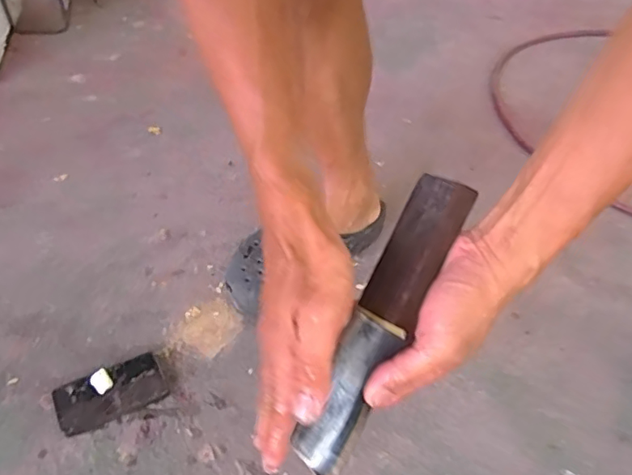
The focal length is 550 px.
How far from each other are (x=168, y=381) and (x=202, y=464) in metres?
0.11

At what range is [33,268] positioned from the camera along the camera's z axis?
75.6 centimetres

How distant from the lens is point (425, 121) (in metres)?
1.01

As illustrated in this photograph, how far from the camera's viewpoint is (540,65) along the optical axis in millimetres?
1181

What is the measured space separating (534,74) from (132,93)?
31.38 inches

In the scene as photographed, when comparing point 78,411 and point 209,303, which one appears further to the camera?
point 209,303

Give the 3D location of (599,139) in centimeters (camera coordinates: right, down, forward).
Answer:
(17.3, -6.0, 34.6)

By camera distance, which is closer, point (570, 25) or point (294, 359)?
point (294, 359)

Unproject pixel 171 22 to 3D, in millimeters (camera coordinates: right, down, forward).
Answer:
(-318, -470, 1215)

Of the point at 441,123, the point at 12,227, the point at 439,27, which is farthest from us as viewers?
the point at 439,27

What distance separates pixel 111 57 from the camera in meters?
1.10

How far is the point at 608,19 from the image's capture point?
1.34 m

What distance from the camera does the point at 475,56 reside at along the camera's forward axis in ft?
3.94

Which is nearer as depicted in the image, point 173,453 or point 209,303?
point 173,453

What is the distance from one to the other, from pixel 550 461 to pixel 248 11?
59.9cm

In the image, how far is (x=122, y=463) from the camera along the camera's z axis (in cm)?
60.4

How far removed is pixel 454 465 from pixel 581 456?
0.511 feet

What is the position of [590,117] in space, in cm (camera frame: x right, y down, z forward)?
(16.9, -7.4, 35.0)

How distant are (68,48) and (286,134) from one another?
36.97 inches

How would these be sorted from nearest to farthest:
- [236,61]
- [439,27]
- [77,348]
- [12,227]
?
[236,61]
[77,348]
[12,227]
[439,27]

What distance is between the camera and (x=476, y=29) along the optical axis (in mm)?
1276

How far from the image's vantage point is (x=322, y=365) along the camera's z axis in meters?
0.34
